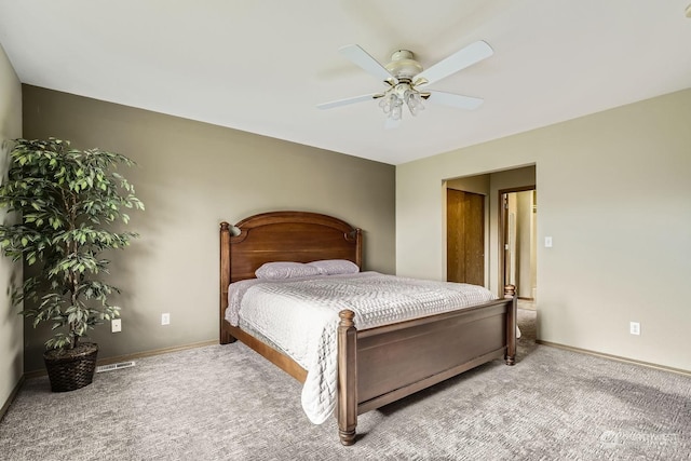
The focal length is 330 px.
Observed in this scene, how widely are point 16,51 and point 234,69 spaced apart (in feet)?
4.63

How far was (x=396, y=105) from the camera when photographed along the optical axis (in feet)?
7.80

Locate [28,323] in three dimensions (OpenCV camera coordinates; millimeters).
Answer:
(-2544, 745, 2678)

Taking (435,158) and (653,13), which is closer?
(653,13)

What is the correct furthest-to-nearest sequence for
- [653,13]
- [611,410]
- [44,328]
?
[44,328]
[611,410]
[653,13]

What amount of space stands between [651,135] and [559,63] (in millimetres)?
1391

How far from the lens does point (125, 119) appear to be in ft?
10.3

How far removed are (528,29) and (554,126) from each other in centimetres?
197

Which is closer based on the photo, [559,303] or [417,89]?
[417,89]

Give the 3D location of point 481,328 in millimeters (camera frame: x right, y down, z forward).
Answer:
(1118, 811, 2752)

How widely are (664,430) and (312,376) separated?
82.2 inches

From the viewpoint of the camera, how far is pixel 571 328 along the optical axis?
3418 mm

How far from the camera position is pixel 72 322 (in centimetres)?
245

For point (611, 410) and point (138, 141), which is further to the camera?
point (138, 141)

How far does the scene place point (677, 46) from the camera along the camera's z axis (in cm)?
215

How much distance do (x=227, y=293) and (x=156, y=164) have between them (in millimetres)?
1476

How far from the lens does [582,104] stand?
3053 millimetres

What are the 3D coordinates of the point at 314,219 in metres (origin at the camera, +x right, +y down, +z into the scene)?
(-0.40, -0.14, 4.34)

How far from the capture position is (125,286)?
10.2 ft

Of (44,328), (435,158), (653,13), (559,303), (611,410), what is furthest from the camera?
(435,158)

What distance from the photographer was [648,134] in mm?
2965

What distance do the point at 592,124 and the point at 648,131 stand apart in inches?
17.6

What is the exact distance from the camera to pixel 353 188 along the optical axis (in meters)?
4.89
